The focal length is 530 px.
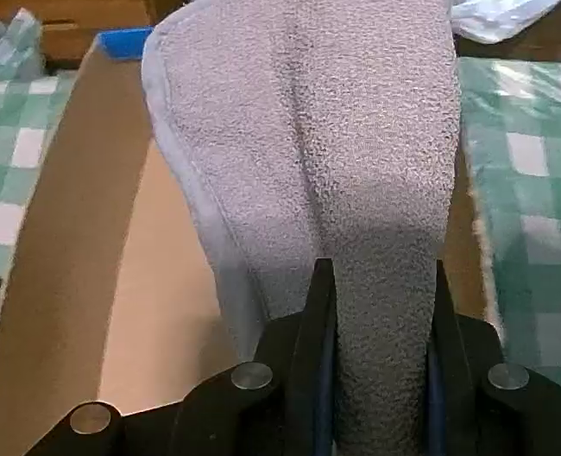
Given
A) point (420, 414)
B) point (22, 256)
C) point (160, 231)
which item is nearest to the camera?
point (420, 414)

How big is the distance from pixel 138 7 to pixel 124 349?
0.632 metres

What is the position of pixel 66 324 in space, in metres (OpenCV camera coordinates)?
(-0.126, 0.059, 0.291)

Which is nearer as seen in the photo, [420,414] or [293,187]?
[420,414]

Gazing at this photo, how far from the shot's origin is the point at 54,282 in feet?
0.924

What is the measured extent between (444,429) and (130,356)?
0.289 m

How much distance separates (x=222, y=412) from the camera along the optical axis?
0.077 meters

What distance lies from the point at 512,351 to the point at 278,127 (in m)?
0.221

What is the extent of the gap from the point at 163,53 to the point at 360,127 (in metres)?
0.094

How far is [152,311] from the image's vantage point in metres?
0.344

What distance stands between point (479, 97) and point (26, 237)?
31.8 centimetres

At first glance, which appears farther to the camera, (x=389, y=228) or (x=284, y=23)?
(x=284, y=23)

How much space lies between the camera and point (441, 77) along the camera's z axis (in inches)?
4.40

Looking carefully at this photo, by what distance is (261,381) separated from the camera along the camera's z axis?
0.275ft

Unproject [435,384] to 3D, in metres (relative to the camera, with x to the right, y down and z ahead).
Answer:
(0.025, 0.027, 0.084)

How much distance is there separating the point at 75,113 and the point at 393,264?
259mm

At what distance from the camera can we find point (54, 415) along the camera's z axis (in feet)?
0.883

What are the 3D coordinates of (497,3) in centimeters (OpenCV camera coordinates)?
(23.3, -24.1, 50.2)

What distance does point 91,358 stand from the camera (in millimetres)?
315

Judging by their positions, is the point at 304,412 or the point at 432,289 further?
the point at 432,289

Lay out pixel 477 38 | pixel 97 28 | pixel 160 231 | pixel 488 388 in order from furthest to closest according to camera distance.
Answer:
1. pixel 97 28
2. pixel 477 38
3. pixel 160 231
4. pixel 488 388

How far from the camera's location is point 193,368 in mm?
324

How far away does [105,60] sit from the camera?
326 mm
